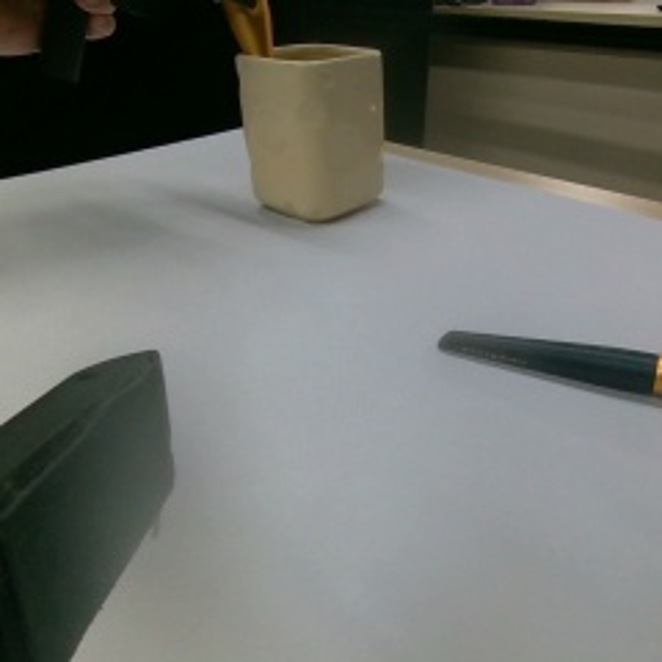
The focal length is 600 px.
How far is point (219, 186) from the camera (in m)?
0.508
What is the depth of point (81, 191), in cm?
50.1
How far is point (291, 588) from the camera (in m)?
0.178
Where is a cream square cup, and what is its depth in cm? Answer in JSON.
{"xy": [313, 89], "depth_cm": 37.9}
